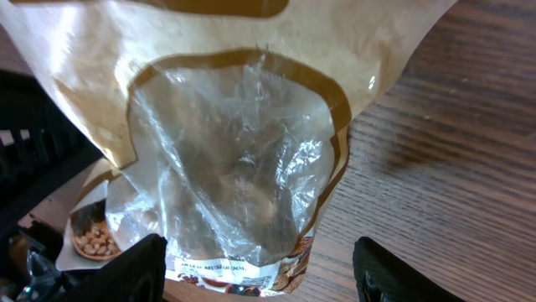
Prompt: Estimate the distance between the fingertips and the white label at (235, 272). (Unit: m) A rough figure will do.
Response: 0.03 m

